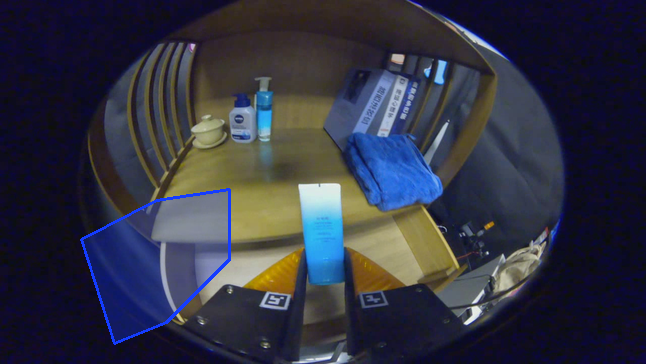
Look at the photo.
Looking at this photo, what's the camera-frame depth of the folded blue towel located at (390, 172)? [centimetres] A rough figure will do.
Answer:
26
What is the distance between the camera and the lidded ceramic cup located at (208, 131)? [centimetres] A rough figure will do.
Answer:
27
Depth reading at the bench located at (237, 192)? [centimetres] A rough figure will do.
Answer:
24
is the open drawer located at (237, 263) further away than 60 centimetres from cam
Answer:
No.
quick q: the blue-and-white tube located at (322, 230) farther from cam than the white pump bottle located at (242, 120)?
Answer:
No.
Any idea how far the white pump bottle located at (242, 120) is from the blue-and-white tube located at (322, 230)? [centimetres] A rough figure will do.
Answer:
33
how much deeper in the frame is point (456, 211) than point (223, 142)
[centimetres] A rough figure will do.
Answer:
50
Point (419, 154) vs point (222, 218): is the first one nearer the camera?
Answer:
No.
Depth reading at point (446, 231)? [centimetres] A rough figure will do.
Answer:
82
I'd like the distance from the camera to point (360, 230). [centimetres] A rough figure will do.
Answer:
37
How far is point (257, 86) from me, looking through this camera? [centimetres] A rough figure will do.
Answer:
32
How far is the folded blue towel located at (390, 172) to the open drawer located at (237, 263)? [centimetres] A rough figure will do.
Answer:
35
